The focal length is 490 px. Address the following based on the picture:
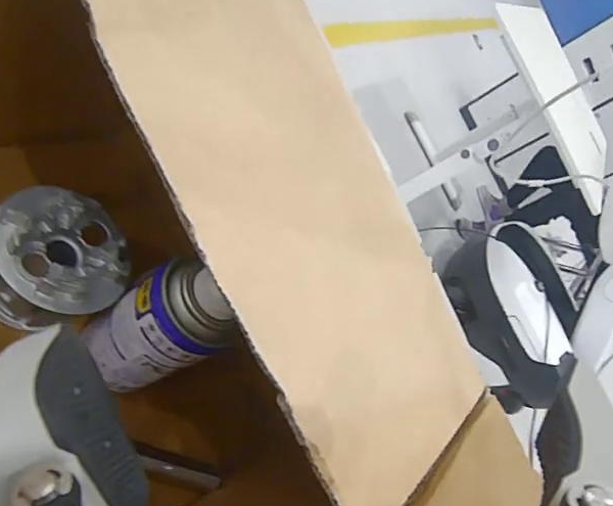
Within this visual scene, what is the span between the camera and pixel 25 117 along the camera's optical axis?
258 mm

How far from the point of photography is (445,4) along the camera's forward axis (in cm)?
356.6

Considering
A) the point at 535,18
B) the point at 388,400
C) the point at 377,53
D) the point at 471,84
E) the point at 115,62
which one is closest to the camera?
the point at 115,62

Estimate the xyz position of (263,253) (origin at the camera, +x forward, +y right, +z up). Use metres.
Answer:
(0.166, -0.014, 0.000)

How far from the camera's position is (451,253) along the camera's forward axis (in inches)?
81.52

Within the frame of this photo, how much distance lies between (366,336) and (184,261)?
8.3cm

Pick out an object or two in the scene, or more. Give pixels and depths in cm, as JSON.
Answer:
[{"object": "spray can", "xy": [153, 327], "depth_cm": 20.3}, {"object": "flanged metal disc", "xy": [56, 253], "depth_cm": 21.6}]

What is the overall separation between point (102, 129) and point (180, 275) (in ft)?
0.478

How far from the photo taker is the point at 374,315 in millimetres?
193

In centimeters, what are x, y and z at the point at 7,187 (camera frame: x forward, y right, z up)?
(26.7, -15.7, 3.4)

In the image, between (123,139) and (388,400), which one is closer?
(388,400)

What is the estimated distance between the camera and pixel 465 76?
3.286 m

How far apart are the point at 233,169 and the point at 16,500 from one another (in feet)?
0.399

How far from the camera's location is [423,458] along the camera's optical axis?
0.586 feet

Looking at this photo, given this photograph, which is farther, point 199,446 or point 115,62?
point 199,446

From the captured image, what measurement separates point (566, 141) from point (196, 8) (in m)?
1.347

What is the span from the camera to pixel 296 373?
15.4cm

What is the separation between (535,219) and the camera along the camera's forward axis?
2.274 m
